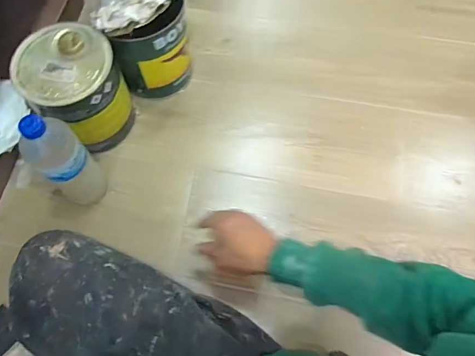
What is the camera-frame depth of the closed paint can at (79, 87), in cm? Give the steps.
Edges: (34, 32), (121, 142)
Physical size across the view ≈ 25.8 cm
Apparent size = √((121 − 34)² + (142 − 32)²) = 140 px
Focal length ≈ 380 px
Distance = focal length × physical size / apparent size = 380 × 25.8 / 140 = 70.0 cm
